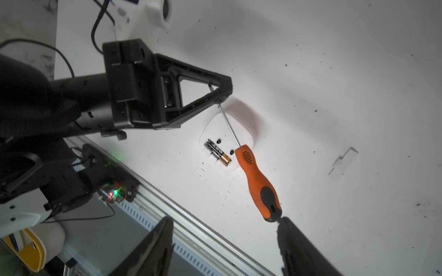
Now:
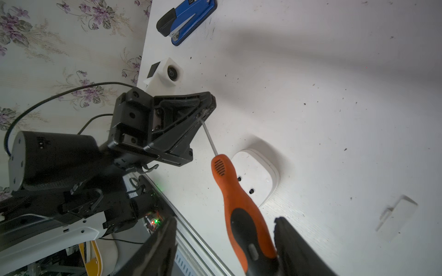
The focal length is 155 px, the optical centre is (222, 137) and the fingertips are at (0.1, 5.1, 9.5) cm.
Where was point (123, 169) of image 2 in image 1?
[85, 129]
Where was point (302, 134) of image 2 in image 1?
[280, 96]
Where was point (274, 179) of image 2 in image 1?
[253, 140]
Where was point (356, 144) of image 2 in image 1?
[324, 105]
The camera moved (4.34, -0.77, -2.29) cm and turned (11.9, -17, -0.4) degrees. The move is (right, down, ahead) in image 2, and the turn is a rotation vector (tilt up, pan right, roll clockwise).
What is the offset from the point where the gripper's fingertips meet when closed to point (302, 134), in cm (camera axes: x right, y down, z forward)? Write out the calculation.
Same point in image 1: (280, 96)
Lens distortion: small
Corrected for the turn = (280, 96) rotated by (-11.9, 17, 0.4) degrees = (338, 126)
Disparity in x = 338 - 302 = 36 px
Pixels from centre = 338 - 222 = 116 px
Depth = (focal length * move right - pixels from centre * move ahead) / disparity = (155 * 4.34 - 116 * (-2.29)) / 36 = (672.7 - (-265.64)) / 36 = 938.34 / 36 = 26.1 cm
Right of the camera = (x - centre x) * depth / focal length = (302 - 222) * 26.1 / 155 = 13.5 cm
Down from the camera = (y - centre y) * depth / focal length = (134 - 137) * 26.1 / 155 = -0.5 cm
Offset = (right, down, depth) - fingertips = (13.5, -0.5, 26.1) - (0.1, 5.1, 9.5) = (13.4, -5.6, 16.6) cm
Is that point where the fingertips would close? no
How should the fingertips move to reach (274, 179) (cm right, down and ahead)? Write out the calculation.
Same point in image 1: (253, 140)
Lens distortion: small
Corrected for the turn = (253, 140) rotated by (-11.9, 17, 0.4) degrees = (307, 176)
Disparity in x = 307 - 274 = 33 px
Pixels from centre = 307 - 222 = 85 px
Depth = (focal length * move right - pixels from centre * move ahead) / disparity = (155 * 4.34 - 85 * (-2.29)) / 33 = (672.7 - (-194.65)) / 33 = 867.35 / 33 = 26.3 cm
Right of the camera ~ 8.8 cm
Down from the camera ~ 6.8 cm
Offset = (right, down, depth) - fingertips = (8.8, 6.8, 26.3) - (0.1, 5.1, 9.5) = (8.7, 1.7, 16.8) cm
Is that point where the fingertips would close? no
